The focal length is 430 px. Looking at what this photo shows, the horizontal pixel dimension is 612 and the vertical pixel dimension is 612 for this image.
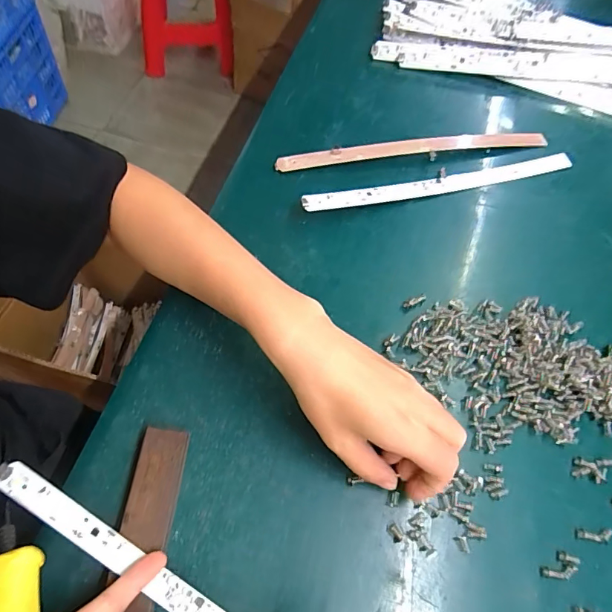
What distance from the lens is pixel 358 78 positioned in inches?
21.95

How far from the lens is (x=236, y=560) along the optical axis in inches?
9.88

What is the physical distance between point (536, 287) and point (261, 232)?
245mm

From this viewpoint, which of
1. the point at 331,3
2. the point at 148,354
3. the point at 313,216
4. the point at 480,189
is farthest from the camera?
the point at 331,3

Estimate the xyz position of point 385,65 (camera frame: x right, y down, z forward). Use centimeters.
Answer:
(8.5, -27.5, 58.2)

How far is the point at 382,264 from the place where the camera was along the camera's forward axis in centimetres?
40.3

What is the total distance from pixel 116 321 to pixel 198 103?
1.202 m

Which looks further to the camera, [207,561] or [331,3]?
[331,3]

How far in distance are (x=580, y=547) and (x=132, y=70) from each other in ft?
7.121

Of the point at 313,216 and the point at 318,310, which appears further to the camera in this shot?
the point at 313,216

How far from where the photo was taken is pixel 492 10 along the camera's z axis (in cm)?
62.2

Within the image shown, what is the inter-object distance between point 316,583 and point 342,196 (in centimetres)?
32.4

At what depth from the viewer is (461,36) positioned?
1.955ft

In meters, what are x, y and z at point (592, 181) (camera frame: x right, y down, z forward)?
(0.280, -0.116, 0.509)

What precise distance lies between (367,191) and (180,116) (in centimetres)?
167.4

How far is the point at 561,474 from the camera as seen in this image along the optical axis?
0.324 meters

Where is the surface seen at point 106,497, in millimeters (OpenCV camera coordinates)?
(-134, 129, 255)

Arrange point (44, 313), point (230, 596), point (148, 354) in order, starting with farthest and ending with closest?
point (44, 313) > point (148, 354) > point (230, 596)

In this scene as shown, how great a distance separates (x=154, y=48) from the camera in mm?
1888

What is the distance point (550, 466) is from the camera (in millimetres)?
325

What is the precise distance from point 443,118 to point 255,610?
517mm

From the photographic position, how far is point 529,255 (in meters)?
0.436

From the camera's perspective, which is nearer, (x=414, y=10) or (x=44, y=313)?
(x=414, y=10)
